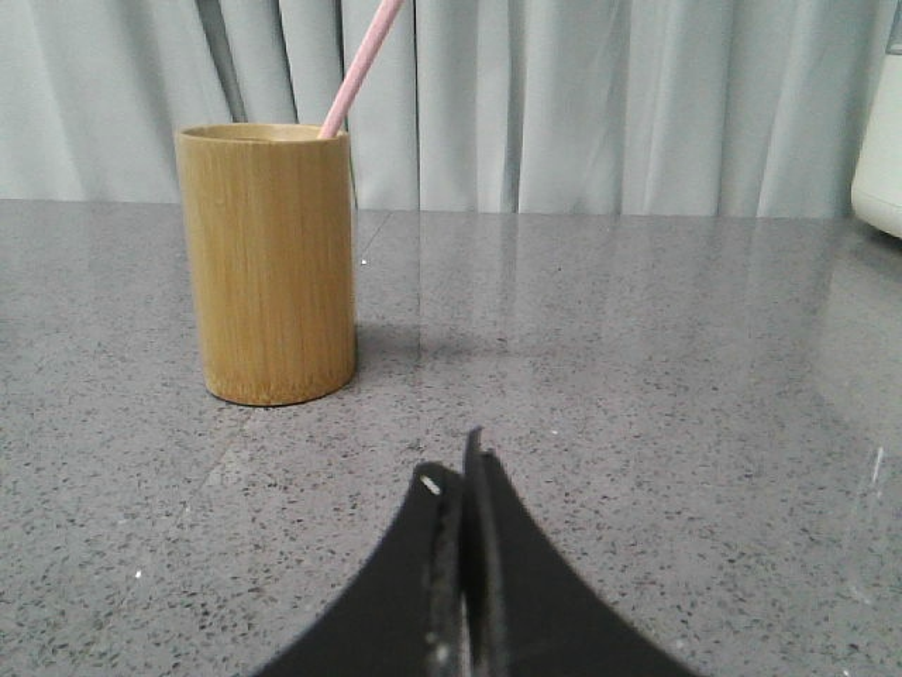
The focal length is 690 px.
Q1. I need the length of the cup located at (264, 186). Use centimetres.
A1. 15.0 cm

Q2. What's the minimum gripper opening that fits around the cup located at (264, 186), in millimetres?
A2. 77 mm

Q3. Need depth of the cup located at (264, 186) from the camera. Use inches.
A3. 12.3 in

